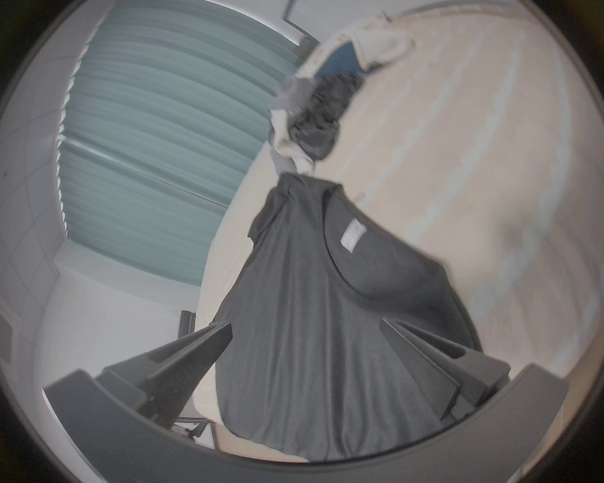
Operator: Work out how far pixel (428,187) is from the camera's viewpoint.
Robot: about 12.2 centimeters
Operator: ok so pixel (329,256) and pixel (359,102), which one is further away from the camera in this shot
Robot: pixel (359,102)
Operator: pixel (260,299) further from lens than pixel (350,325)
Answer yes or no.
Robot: yes
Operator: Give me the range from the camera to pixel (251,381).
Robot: about 23.5 centimeters
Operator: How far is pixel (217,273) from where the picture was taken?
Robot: about 77.9 centimeters
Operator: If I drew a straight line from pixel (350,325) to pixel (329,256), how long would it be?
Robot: about 8.2 centimeters
